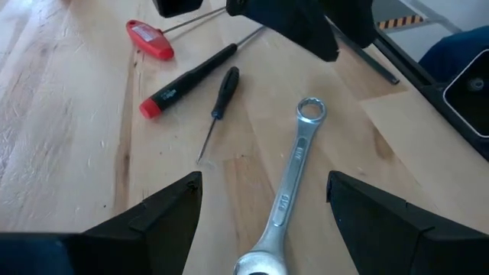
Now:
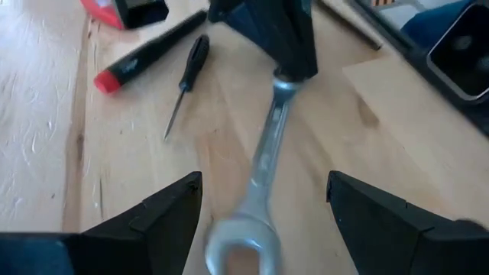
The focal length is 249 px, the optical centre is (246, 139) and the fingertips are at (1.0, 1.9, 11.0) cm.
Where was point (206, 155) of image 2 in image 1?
[234, 178]
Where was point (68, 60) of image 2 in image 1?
[117, 87]
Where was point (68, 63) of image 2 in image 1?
[117, 90]
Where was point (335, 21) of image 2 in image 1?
[357, 56]
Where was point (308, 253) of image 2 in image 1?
out of view
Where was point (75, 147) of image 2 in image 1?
[122, 165]
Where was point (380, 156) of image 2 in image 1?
[393, 185]
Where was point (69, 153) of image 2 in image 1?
[118, 169]
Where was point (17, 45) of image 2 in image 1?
[76, 72]
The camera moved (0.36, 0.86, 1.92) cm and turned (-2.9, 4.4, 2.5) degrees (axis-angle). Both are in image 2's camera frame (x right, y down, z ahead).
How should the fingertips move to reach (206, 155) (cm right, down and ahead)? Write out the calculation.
In image 1: (234, 178)
Lens distortion: small
With the camera's turn undone = (234, 178) rotated by (2.9, -4.4, -2.5) degrees = (216, 166)
Disparity in y = 166 − 155 = 11 px
Pixels from centre = 166 − 139 = 27 px
Depth = (focal length × move down − pixels from centre × move ahead) ÷ disparity = (249 × 0.86 − 27 × 1.92) ÷ 11 = (214.14 − 51.84) ÷ 11 = 162.3 ÷ 11 = 14.8 cm
Right of the camera = (x − centre x) × depth ÷ focal length = (206 − 246) × 14.8 ÷ 249 = -2.4 cm
Down from the camera = (y − centre y) × depth ÷ focal length = (155 − 139) × 14.8 ÷ 249 = 1.0 cm
Offset = (right, down, depth) − fingertips = (-2.4, 1.0, 14.8) − (1.0, 1.9, 11.0) = (-3.4, -0.9, 3.8) cm
Would closing now pinch that exact spot? no
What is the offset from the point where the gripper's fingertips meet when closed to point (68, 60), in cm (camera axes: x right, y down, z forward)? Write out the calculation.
In image 1: (117, 87)
Lens distortion: small, but the parallax is too slight for a reliable depth
Depth ≈ 18.8 cm
Right of the camera ≈ -13.6 cm
Down from the camera ≈ -6.0 cm
Offset = (right, down, depth) − fingertips = (-13.6, -6.0, 18.8) − (1.0, 1.9, 11.0) = (-14.6, -7.9, 7.8) cm
Would closing now pinch that exact spot? no
